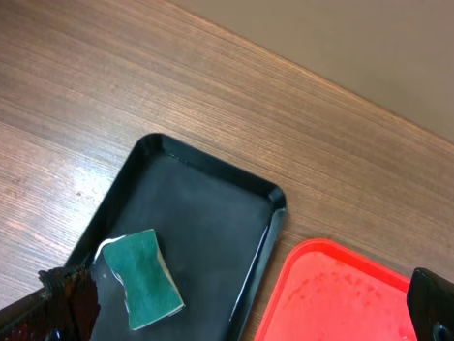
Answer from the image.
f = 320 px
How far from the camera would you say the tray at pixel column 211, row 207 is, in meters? about 0.382 m
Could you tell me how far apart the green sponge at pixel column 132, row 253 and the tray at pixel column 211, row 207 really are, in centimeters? about 10.3 cm
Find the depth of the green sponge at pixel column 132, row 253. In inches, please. about 12.7 in
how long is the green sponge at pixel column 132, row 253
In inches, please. about 3.5 in
